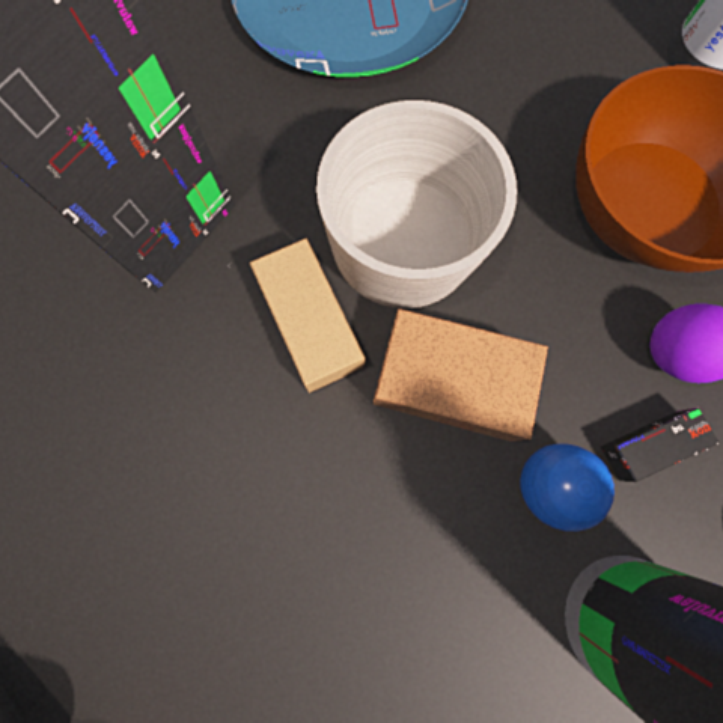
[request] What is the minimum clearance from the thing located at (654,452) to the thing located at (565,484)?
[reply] around 1.5 cm
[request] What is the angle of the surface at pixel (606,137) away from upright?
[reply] around 35°
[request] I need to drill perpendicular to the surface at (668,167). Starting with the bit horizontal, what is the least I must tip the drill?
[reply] around 90°
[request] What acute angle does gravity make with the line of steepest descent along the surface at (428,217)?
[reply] around 90°
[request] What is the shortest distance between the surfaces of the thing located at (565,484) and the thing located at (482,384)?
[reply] around 0.9 cm
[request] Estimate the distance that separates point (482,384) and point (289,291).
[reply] around 11.4 cm
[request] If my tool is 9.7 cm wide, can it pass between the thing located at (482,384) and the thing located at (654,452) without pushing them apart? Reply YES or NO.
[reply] NO
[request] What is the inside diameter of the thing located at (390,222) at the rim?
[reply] around 9.0 cm
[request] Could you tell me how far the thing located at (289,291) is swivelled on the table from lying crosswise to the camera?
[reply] around 65°
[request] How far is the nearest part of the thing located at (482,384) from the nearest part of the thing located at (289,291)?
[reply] around 1.1 cm
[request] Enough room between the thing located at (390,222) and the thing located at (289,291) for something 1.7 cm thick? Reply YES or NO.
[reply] NO
